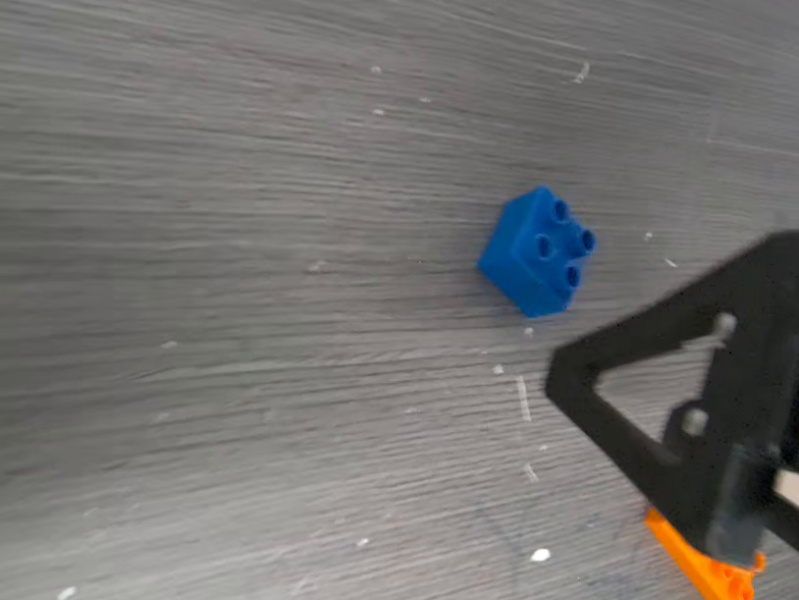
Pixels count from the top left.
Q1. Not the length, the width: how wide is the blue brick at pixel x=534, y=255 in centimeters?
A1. 3.8

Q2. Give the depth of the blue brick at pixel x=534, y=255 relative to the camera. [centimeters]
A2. 23.1

